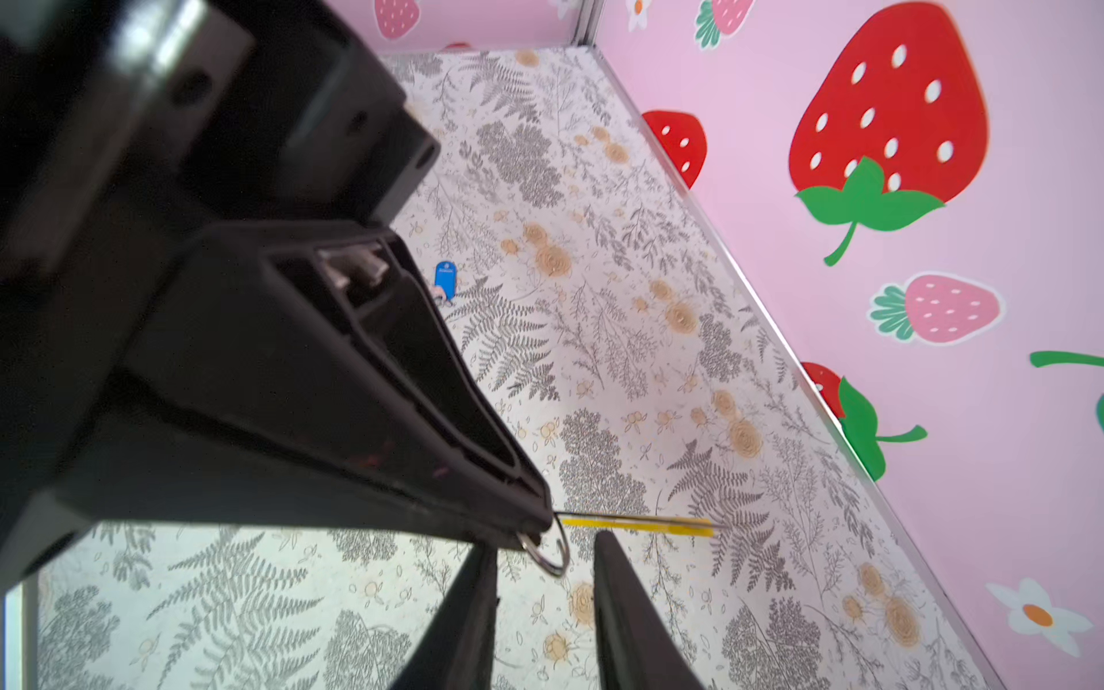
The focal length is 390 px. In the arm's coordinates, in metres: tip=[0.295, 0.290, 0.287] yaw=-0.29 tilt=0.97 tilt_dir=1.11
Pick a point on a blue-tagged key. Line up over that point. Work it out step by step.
Blue-tagged key: pixel (446, 269)
Where the gripper would land: (462, 554)
Offset right in the picture: about -0.043 m
Offset up in the picture: about 0.265 m
Picture right, in the arm's axes = (cos(yaw), sin(yaw)) = (cos(-0.29), sin(-0.29)) = (0.958, -0.286)
Picture up, in the arm's axes = (-sin(yaw), cos(yaw)) = (0.286, 0.958)
Move = offset right * picture right + offset up * picture up = -0.043 * (0.958, -0.286) + 0.265 * (0.286, 0.958) = (0.035, 0.266) m
New position = tip + move = (0.295, 0.290) + (0.035, 0.266) = (0.330, 0.556) m
Length of the move = sqrt(0.035^2 + 0.266^2) = 0.268 m
Lined up before the move (within 0.02 m)? 0.268 >= 0.02, so no
